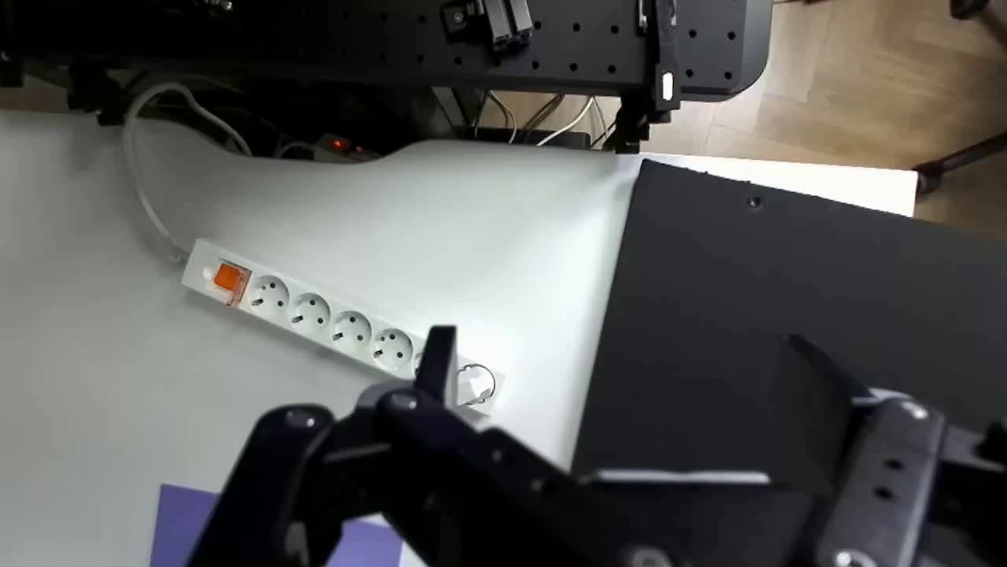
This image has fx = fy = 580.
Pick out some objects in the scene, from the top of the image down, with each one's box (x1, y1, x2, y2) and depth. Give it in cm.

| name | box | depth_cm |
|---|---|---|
| black flat panel | [7, 0, 771, 98] | 47.0 |
| black flat panel | [574, 162, 1007, 476] | 57.5 |
| white power strip | [183, 239, 504, 415] | 55.2 |
| purple paper sheet | [149, 484, 402, 567] | 60.6 |

